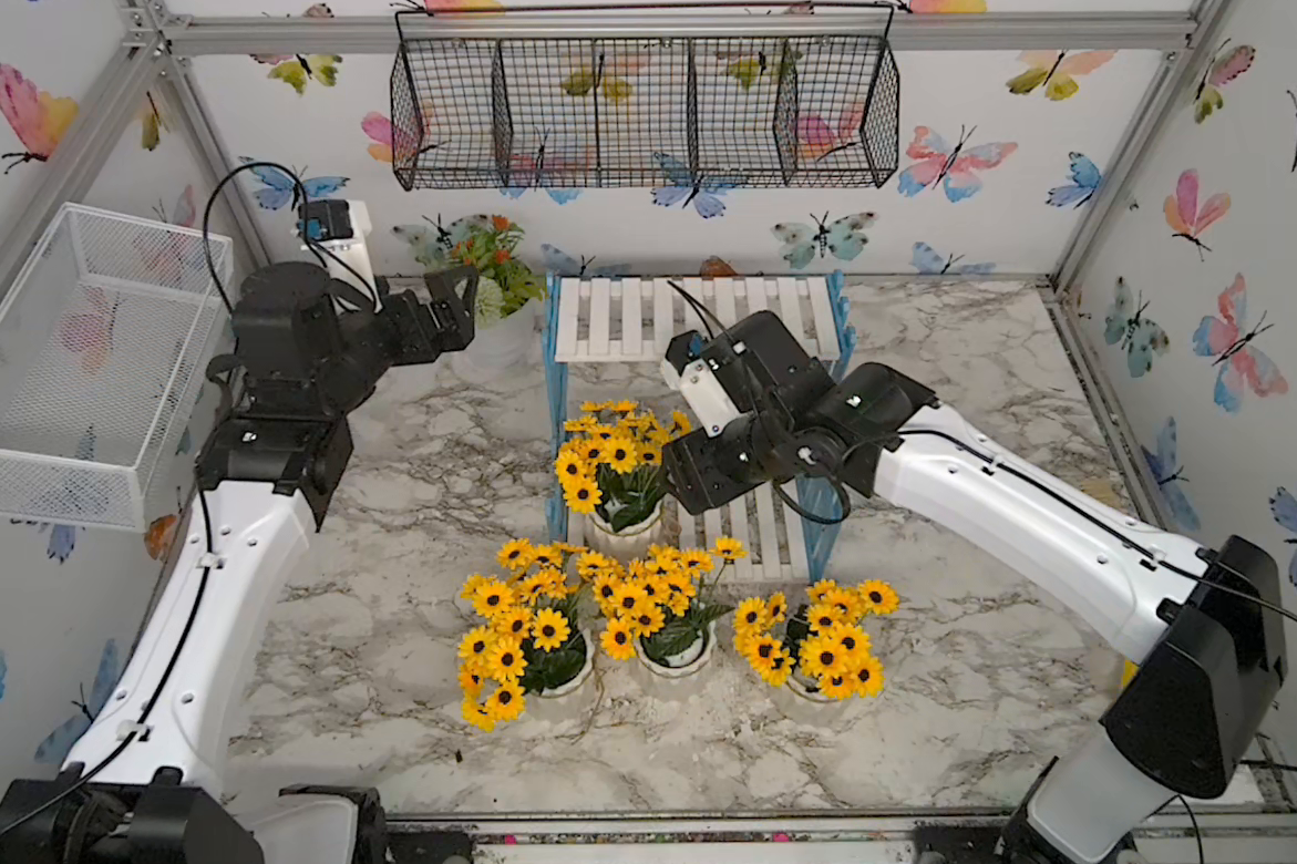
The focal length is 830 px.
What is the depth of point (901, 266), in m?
1.262
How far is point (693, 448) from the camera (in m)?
0.704
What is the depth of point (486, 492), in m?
1.010
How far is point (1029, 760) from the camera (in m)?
0.818
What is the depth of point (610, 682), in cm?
87.0
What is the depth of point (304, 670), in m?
0.874
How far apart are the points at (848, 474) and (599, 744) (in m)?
0.443
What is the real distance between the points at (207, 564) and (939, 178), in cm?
101.1
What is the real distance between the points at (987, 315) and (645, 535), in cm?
64.0
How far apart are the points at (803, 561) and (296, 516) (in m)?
0.592
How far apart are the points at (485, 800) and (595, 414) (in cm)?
38.9
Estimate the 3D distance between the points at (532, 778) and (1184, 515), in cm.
82.6
